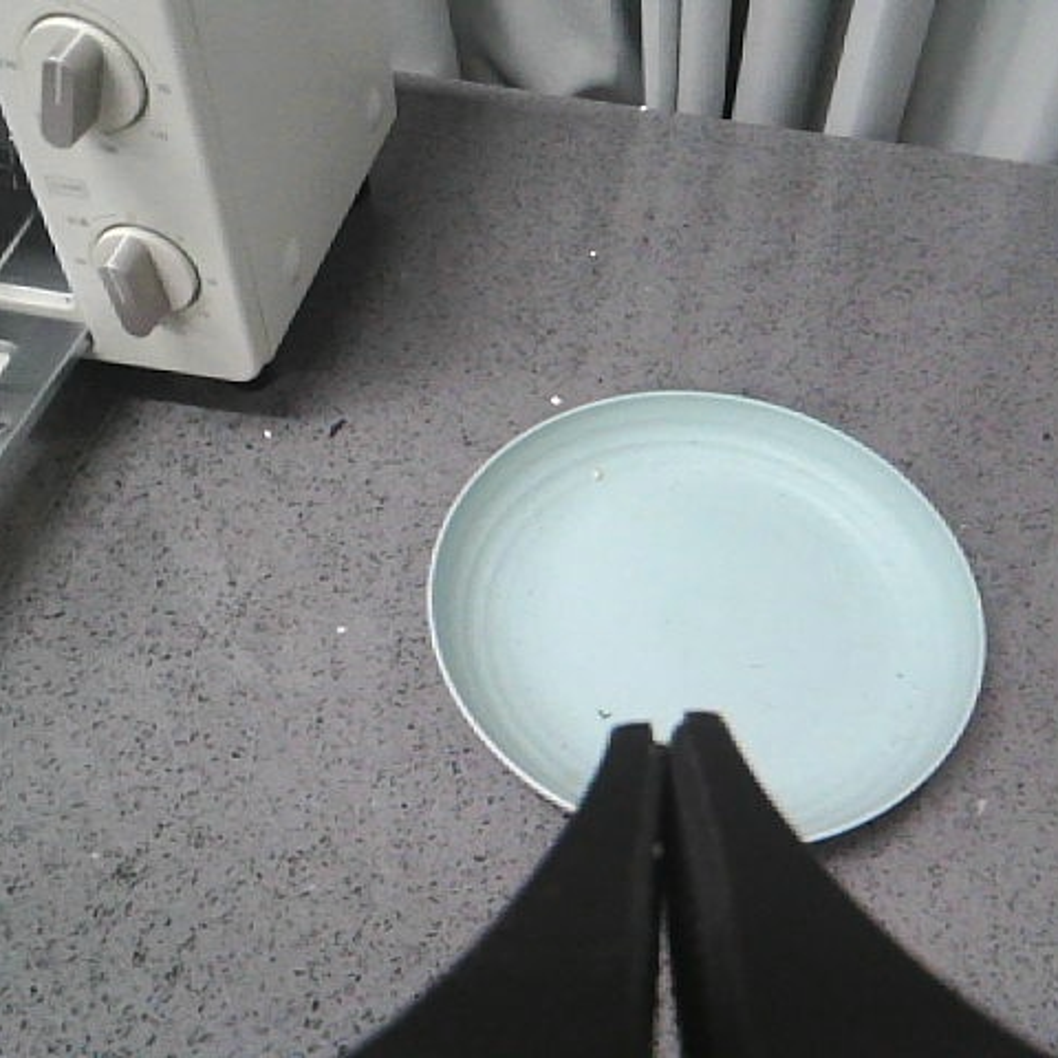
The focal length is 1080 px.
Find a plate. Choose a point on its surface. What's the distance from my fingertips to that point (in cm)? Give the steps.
Where the fingertips would meet: pixel (680, 798), depth: about 11.7 cm
Plate: pixel (662, 556), depth: about 42.6 cm
Ahead = object depth - fingertip depth = 42.6 - 11.7 = 30.9 cm
Right of the fingertips: about -0.5 cm
Down from the fingertips: about -1.2 cm
Distance = sqrt(ahead^2 + right^2 + down^2) = sqrt(30.9^2 + (-0.5)^2 + (-1.2)^2) = 30.9 cm
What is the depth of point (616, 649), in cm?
39.6
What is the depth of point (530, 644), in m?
0.393
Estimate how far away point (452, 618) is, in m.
0.385
